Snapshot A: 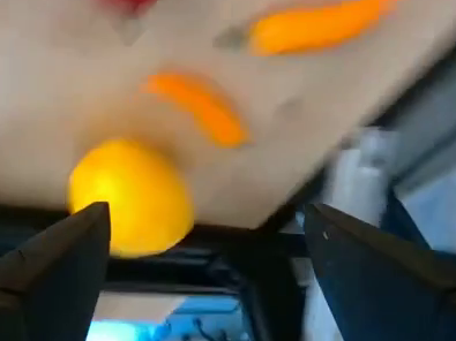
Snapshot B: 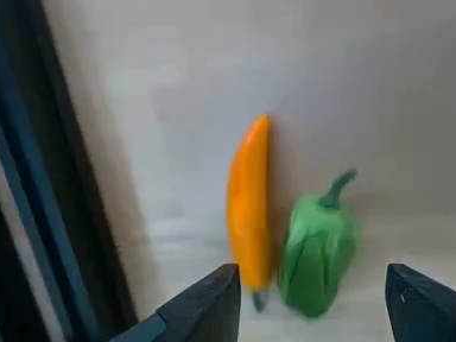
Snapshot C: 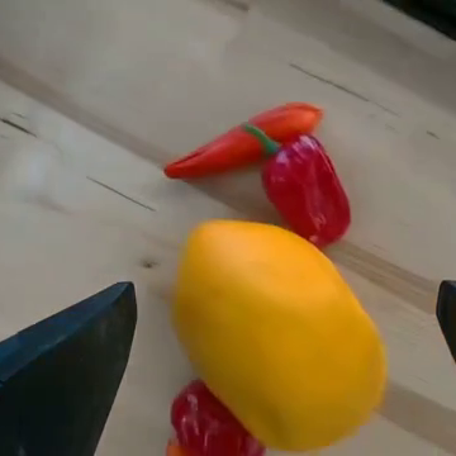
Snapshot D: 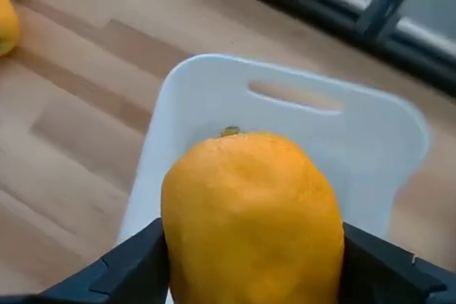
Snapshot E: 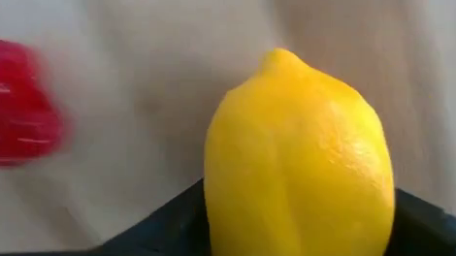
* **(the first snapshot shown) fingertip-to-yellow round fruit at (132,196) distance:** 0.073 m.
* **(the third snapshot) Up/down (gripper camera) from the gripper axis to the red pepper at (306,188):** Up.
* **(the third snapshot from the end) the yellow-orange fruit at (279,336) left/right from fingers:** 0.005 m left.
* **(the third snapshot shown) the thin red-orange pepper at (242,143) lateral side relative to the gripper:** Left.
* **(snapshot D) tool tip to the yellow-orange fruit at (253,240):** 0.031 m.
